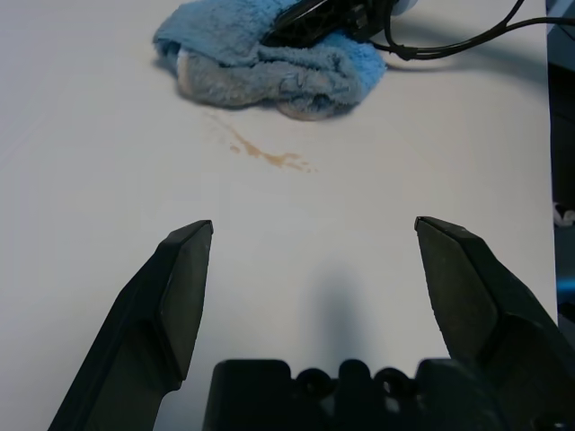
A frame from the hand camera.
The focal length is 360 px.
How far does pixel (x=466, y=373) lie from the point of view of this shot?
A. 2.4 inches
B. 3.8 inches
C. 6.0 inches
A
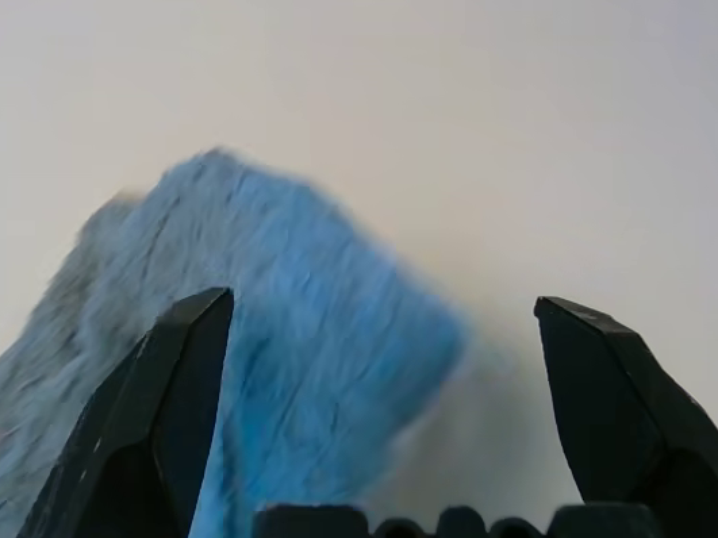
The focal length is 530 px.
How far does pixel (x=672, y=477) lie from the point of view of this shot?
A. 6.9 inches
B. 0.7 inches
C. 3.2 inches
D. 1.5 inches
C
